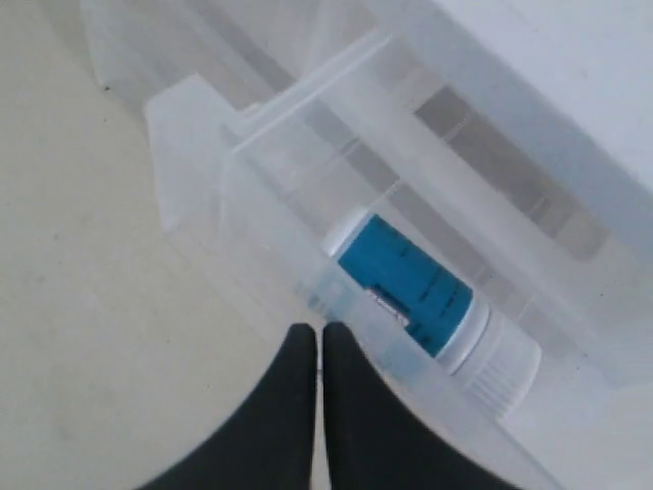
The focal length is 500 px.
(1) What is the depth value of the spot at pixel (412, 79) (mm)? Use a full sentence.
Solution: From the lens, the spot at pixel (412, 79) is about 181 millimeters away.
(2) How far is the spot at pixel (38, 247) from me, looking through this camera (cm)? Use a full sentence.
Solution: Looking through the camera, the spot at pixel (38, 247) is about 32.0 centimeters away.
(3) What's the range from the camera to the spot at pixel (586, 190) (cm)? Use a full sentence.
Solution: From the viewpoint of this photo, the spot at pixel (586, 190) is 13.8 centimeters away.
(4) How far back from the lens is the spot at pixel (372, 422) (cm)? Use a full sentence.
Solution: The estimated depth of the spot at pixel (372, 422) from the camera is 7.6 centimeters.
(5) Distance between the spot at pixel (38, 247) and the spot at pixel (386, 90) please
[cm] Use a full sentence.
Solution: The distance of the spot at pixel (38, 247) from the spot at pixel (386, 90) is about 25.0 centimeters.
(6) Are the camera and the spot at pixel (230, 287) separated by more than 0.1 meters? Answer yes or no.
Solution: yes
